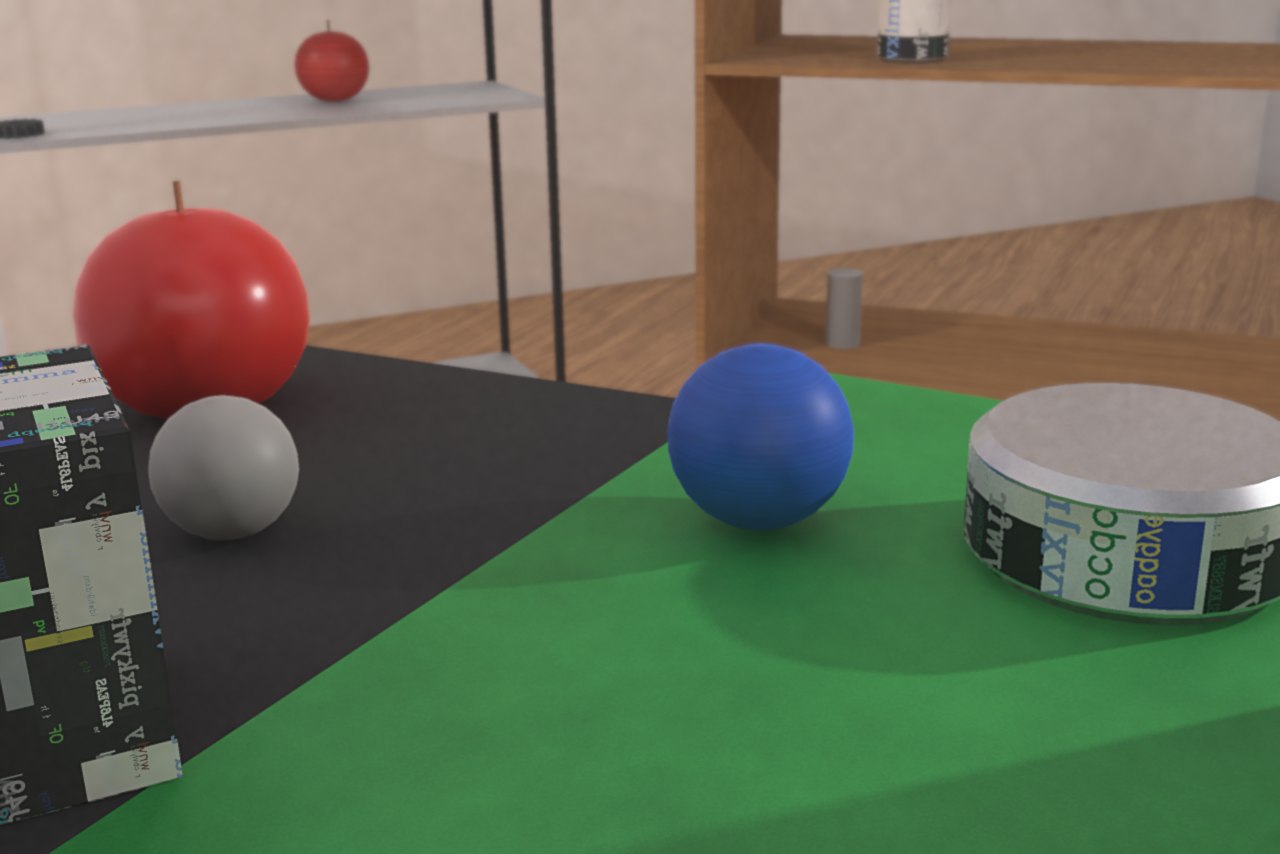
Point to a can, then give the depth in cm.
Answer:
[1128, 502], 33.5 cm

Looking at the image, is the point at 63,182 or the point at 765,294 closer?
the point at 765,294

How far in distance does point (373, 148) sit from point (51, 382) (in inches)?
98.08

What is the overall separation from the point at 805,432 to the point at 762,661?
0.068 meters

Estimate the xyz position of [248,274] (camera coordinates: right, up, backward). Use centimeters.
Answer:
(-12.5, 4.9, -46.2)

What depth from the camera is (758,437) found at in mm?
372

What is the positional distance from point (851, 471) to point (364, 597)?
15.5 centimetres

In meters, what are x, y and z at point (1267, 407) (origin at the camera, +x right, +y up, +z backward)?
(0.585, 0.018, -1.345)

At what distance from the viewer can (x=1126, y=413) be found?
38.3cm

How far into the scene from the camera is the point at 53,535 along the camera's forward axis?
266 millimetres

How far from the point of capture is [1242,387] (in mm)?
1398

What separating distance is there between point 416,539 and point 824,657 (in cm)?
12.5

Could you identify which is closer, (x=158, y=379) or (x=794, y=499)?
(x=794, y=499)

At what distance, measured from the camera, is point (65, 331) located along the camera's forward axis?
2569 mm

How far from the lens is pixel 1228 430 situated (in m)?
0.370

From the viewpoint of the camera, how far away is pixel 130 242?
0.459 metres

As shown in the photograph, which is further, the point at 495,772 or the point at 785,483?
the point at 785,483

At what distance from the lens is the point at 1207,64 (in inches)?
51.19
